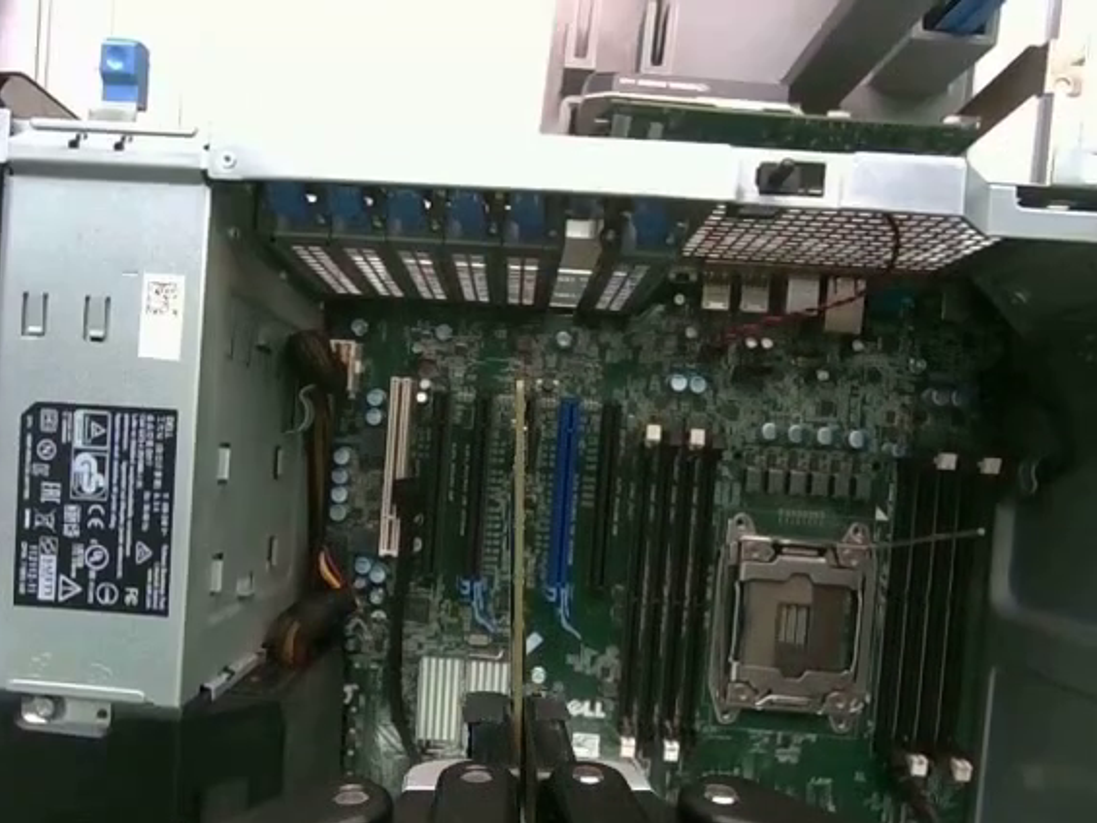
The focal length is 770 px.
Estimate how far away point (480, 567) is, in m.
0.37
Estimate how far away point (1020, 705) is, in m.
0.34
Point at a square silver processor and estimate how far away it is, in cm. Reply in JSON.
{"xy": [797, 600], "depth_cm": 36.5}
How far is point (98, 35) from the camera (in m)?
0.40
